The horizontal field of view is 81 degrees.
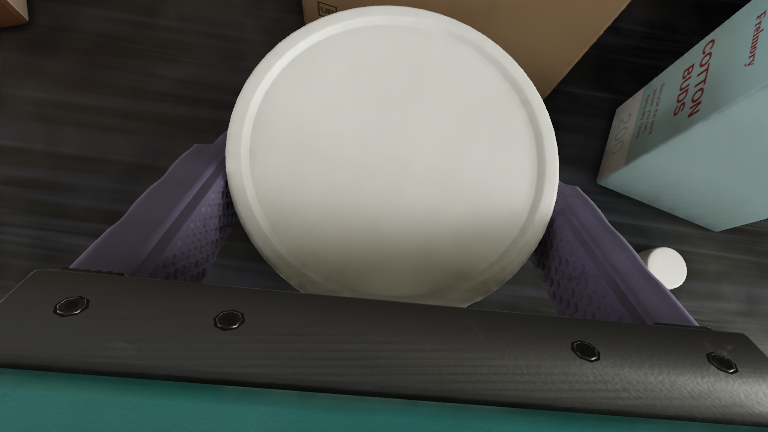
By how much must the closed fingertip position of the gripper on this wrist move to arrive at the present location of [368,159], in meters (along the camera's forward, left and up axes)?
(-0.060, 0.006, -0.012)

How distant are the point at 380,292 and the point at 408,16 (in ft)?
0.314

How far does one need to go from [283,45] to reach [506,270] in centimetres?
10.3

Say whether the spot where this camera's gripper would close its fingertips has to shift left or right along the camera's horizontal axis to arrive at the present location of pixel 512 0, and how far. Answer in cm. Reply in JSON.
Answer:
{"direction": "right", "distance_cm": 5.7}

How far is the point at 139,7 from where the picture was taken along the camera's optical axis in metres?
0.262

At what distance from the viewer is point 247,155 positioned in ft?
0.467

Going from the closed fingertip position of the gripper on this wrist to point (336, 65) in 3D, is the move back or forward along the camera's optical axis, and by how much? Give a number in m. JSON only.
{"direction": "back", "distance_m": 0.053}

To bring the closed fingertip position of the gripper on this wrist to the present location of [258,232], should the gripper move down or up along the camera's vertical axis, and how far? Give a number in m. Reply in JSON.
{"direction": "down", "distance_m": 0.035}

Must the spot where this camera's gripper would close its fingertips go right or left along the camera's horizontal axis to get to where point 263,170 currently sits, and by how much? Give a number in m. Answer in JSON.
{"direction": "left", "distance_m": 0.039}

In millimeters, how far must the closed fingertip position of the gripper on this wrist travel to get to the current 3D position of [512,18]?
88

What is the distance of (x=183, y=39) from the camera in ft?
0.851

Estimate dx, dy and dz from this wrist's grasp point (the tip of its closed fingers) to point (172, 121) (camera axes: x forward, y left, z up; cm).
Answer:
(4.1, 11.6, 2.2)

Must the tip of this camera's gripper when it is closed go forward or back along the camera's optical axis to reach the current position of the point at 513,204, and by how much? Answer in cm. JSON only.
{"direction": "back", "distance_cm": 6.0}

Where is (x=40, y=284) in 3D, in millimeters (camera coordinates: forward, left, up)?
(74, 56, -11)

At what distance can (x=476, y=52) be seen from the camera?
159mm

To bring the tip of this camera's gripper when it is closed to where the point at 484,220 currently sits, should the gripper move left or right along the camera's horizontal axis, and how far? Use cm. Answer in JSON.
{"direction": "right", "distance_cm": 3.1}

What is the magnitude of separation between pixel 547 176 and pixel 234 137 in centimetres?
10.1

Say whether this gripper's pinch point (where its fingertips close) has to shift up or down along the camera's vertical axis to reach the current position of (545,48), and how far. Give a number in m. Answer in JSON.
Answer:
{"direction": "up", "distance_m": 0.054}

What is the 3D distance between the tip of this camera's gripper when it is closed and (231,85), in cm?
10.9

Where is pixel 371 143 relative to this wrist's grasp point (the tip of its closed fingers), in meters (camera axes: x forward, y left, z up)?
(-0.059, 0.005, -0.006)
